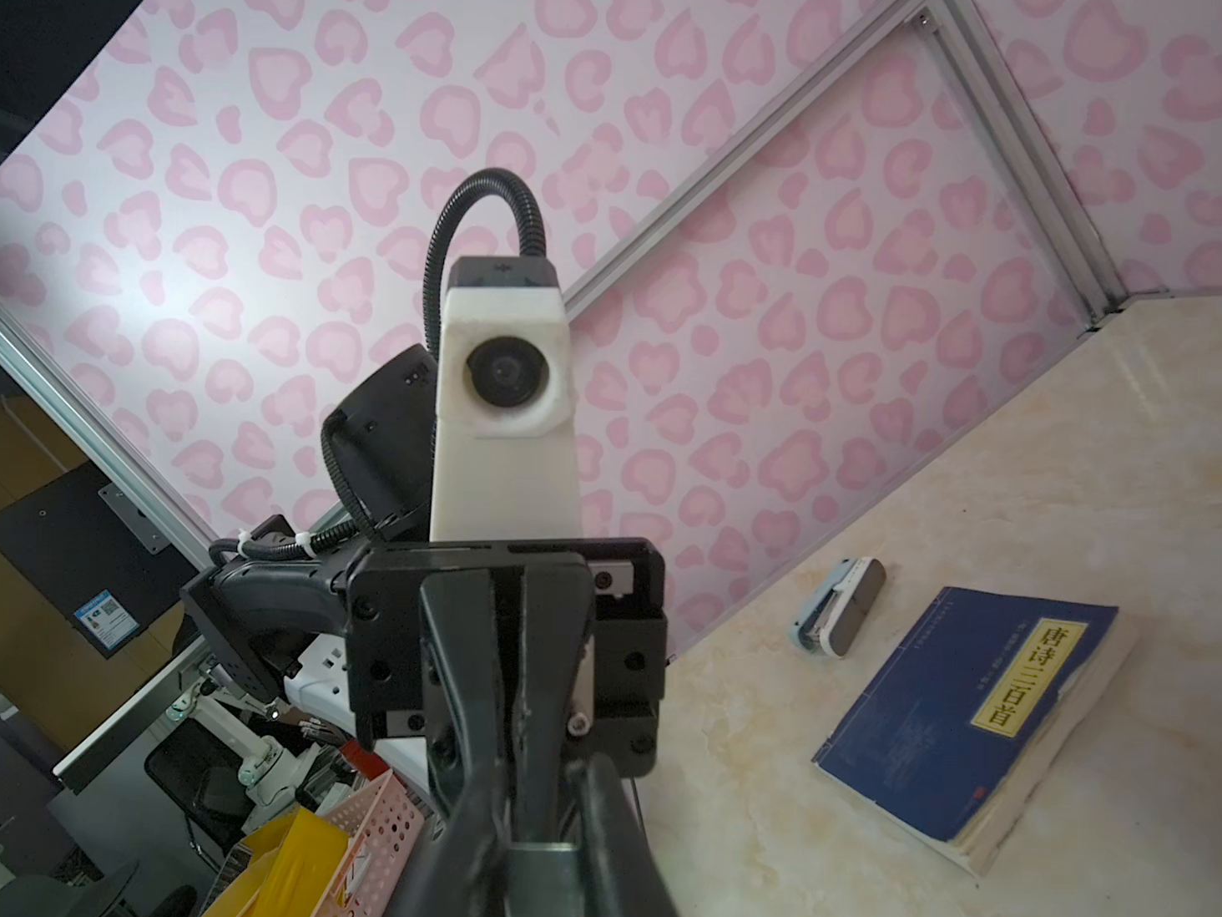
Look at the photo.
depth from camera for the dark blue book located at (946, 720)
In millimeters, please. It's about 389 mm away.
Length of the dark blue book located at (946, 720) (longest side)? In millimeters, please. 183 mm end to end.
What is the Euclidean distance between the dark blue book located at (946, 720) and the blue stapler located at (824, 629)? In millimeters, please. That's roughly 128 mm.
